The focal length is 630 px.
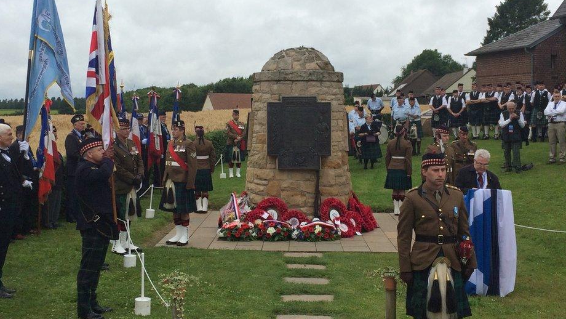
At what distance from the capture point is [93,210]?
7299 mm

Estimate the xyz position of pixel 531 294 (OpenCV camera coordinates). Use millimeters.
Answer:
(3294, 1792, 8390)

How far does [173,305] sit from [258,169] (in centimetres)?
707

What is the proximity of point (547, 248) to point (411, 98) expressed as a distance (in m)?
13.2

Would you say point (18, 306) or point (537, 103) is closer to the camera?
point (18, 306)

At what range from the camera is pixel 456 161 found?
489 inches

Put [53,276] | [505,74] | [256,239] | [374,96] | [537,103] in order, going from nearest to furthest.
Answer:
[53,276] → [256,239] → [537,103] → [374,96] → [505,74]

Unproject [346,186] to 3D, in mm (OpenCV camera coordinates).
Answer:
(1300, 559, 12902)

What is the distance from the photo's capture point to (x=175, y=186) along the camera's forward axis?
1139 centimetres

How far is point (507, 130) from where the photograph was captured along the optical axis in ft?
54.8

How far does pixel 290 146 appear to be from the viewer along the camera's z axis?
12354 mm

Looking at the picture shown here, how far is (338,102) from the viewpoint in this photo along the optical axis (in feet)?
41.6

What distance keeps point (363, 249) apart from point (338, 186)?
1.78m

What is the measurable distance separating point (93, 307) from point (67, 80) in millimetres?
3816

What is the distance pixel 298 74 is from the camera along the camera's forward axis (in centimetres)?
1236

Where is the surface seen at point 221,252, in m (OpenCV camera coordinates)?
(-1.07, 1.60, 10.92)

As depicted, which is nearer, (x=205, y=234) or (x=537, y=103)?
(x=205, y=234)

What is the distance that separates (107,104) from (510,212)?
18.2ft

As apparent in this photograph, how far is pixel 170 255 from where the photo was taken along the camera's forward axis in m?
10.5

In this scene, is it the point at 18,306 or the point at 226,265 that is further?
the point at 226,265

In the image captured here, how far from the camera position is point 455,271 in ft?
18.9

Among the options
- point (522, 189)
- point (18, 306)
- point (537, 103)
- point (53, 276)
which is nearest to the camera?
point (18, 306)

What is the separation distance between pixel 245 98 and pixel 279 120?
184 feet
